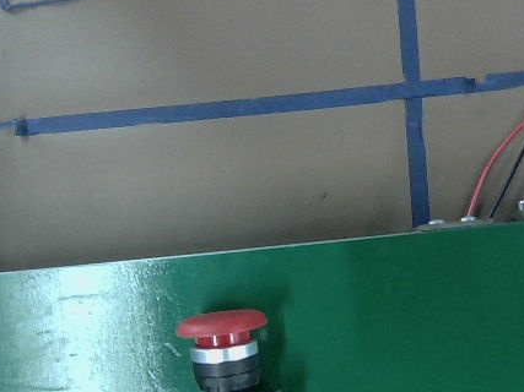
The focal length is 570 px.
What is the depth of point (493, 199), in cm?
32.7
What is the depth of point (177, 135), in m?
0.34
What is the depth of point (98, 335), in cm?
27.2
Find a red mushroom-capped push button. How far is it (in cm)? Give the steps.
Location: (219, 328)
Edge pixels: (178, 335), (265, 324)
Span in pixels = sqrt((265 - 178)**2 + (335 - 324)**2) = 88 px
Actual span ~ 3.9 cm
Distance = focal length * actual span / span in pixels = 570 * 3.9 / 88 = 25.3 cm
